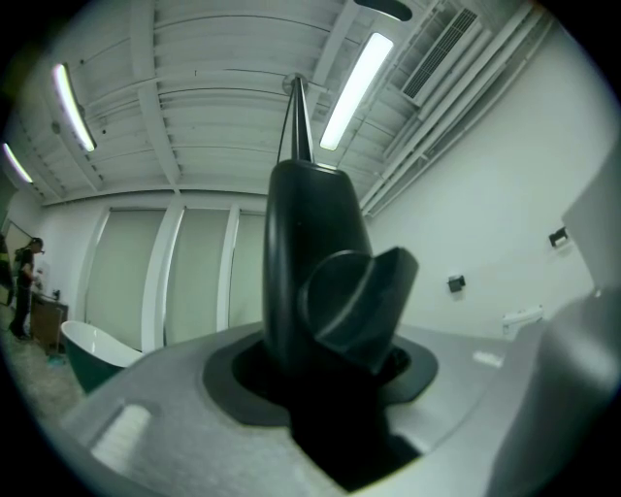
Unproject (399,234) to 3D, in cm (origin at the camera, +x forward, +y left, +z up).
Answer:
(189.2, -118.6, 18.4)

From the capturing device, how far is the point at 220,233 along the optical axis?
172.2 cm

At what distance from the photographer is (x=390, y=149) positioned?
1472 mm

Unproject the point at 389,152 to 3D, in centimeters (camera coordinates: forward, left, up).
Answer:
(151.4, -92.3, 117.7)

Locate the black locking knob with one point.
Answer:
(343, 297)

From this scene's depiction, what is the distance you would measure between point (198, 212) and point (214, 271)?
91.5cm

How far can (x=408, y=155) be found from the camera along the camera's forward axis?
1381mm

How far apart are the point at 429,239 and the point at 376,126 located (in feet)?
4.683

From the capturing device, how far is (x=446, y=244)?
1263 millimetres

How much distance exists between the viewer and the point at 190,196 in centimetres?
162.1

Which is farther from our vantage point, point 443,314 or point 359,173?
point 359,173

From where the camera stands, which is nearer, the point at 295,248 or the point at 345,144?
the point at 295,248

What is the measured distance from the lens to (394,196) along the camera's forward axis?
6.284ft

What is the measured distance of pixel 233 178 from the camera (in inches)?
68.50

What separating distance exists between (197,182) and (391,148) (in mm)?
2524

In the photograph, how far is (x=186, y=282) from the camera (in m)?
1.364

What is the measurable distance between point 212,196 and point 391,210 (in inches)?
103.36

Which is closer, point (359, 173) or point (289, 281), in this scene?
point (289, 281)
